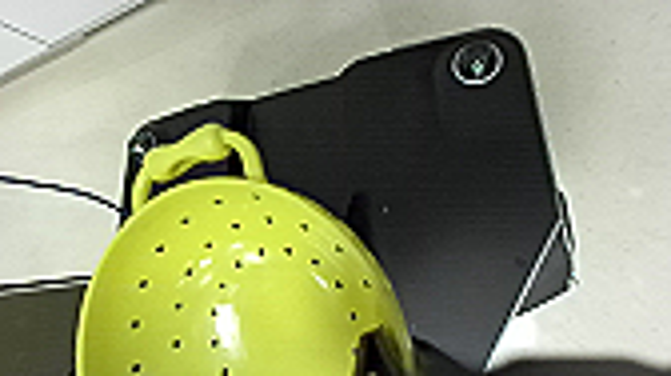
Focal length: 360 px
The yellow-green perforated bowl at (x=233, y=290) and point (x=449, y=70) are 375 mm apart.
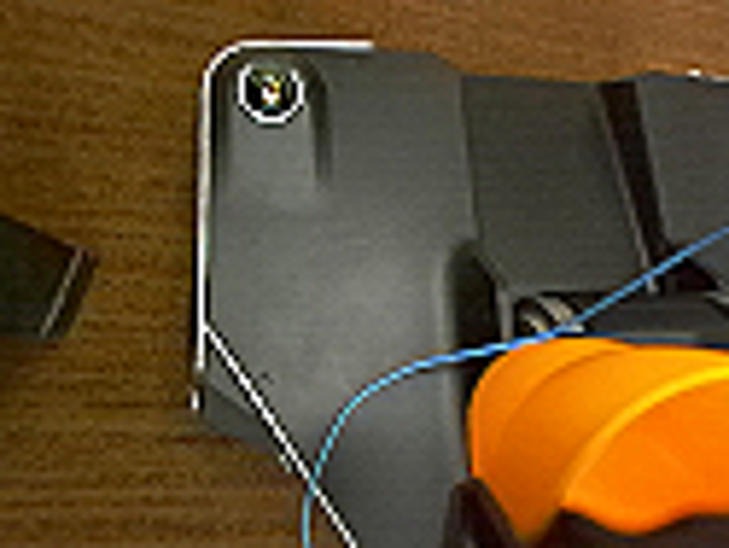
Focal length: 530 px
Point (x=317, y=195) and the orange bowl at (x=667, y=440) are 325 mm apart.
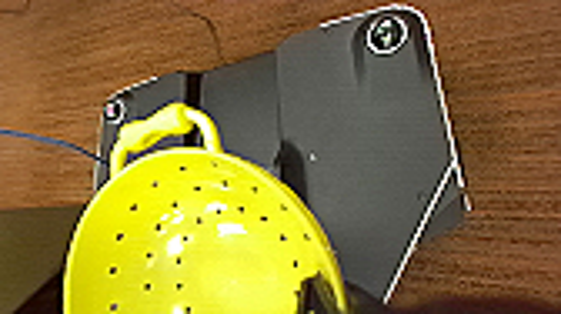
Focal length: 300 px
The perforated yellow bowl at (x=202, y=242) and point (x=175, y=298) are 29 mm apart.
